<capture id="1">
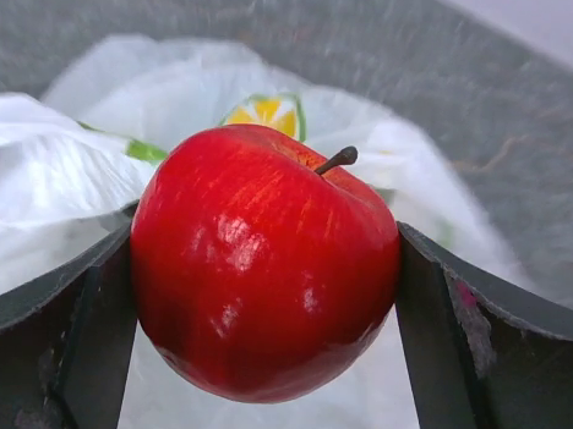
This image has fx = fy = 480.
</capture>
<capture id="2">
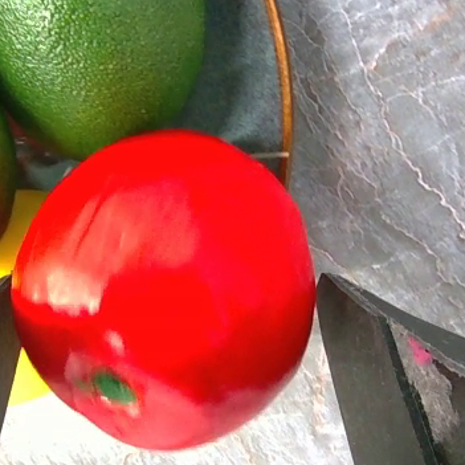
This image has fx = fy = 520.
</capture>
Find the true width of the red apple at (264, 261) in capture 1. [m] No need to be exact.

0.07 m

